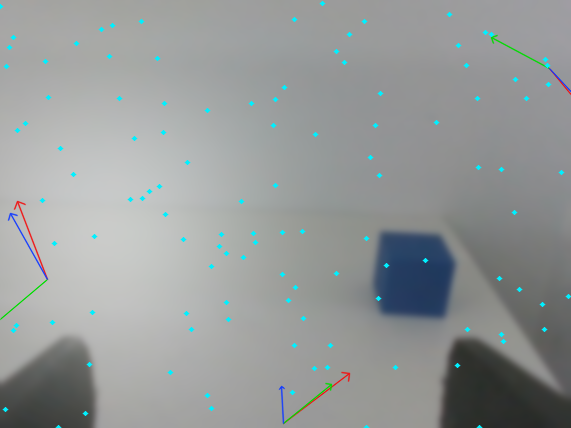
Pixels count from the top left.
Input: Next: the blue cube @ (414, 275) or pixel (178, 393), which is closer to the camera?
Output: pixel (178, 393)
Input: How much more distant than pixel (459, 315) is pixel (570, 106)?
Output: 176 millimetres
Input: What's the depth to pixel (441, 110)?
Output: 668 millimetres
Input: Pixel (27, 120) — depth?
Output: 633 millimetres
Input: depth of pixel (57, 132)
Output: 641 millimetres
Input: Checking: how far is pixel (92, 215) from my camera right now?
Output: 632 millimetres
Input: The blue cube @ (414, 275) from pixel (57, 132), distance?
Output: 420 millimetres
